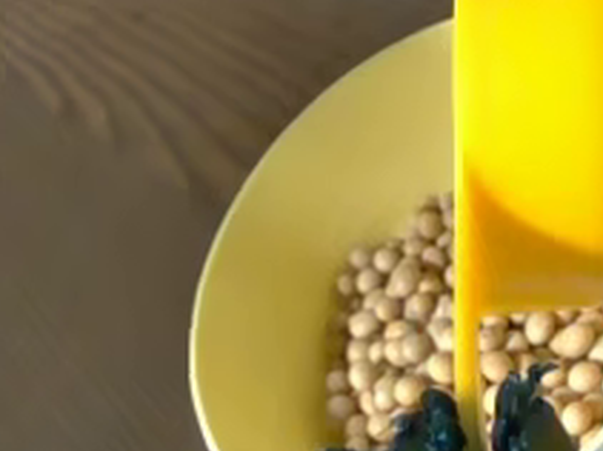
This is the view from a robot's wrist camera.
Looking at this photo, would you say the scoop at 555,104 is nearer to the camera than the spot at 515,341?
yes
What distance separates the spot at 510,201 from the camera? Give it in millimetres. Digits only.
107
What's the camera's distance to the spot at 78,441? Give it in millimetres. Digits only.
350
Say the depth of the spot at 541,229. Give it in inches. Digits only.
4.2
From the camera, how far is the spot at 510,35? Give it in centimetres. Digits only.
10.9
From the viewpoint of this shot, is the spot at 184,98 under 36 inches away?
yes
